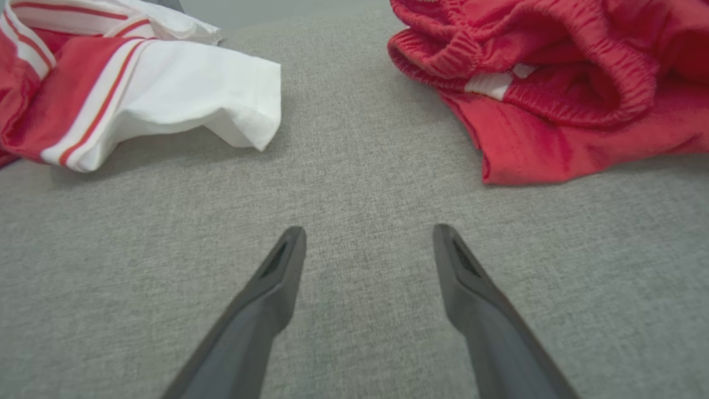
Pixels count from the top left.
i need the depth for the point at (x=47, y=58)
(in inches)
6.8 in

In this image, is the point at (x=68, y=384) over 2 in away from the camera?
Yes

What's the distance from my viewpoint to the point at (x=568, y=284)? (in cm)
11.1 cm

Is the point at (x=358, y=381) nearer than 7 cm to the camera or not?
No

